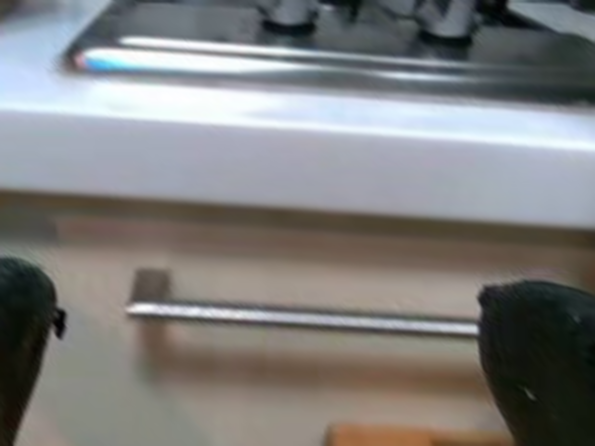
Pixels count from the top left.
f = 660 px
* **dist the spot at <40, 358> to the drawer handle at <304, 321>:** 19.6 cm.
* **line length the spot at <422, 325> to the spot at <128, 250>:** 13.3 cm.
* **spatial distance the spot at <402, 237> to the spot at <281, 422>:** 12.2 cm.
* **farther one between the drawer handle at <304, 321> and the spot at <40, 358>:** The drawer handle at <304, 321>.
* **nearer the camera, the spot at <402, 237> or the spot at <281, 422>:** The spot at <402, 237>.
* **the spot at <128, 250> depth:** 29.0 cm.
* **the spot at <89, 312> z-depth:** 30.5 cm.
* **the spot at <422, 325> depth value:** 29.1 cm.
